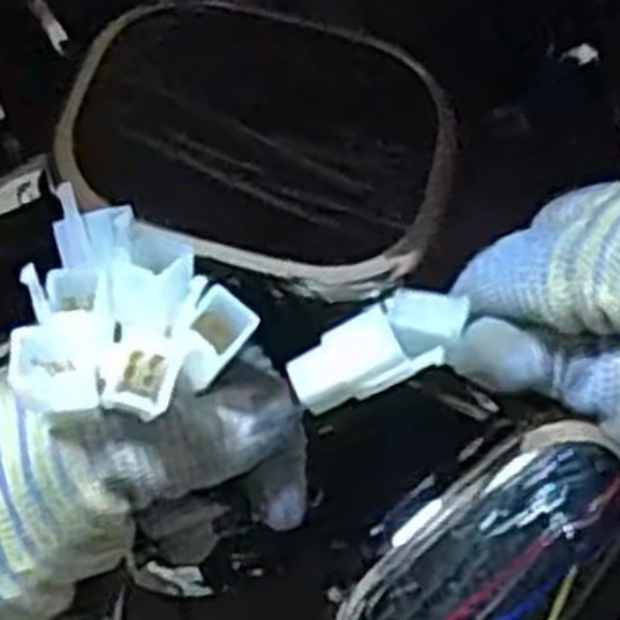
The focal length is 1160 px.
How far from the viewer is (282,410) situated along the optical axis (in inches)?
11.68

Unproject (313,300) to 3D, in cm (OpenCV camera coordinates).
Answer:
(0.1, -0.4, 40.9)

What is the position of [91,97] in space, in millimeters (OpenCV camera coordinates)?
(-79, -77, 415)

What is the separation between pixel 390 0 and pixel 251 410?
0.41 metres

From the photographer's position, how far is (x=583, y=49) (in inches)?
25.72

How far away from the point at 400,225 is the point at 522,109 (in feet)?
0.93

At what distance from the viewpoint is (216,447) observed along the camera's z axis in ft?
0.94

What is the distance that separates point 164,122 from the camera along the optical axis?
0.42 m

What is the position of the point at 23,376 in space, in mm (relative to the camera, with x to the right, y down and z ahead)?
(-66, 15, 268)

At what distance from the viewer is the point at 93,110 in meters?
0.41

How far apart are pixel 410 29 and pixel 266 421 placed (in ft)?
1.32

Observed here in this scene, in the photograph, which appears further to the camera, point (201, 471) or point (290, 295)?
point (290, 295)

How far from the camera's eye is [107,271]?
283 millimetres

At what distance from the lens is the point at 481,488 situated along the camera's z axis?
1.417 ft

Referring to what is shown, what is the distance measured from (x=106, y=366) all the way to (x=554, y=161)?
0.44 metres

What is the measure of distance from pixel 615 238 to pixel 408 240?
155 millimetres

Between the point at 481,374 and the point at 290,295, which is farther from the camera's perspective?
the point at 290,295

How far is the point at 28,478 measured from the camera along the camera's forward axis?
27.6 centimetres

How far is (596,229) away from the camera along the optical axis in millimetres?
264

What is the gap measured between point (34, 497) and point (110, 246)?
2.47 inches
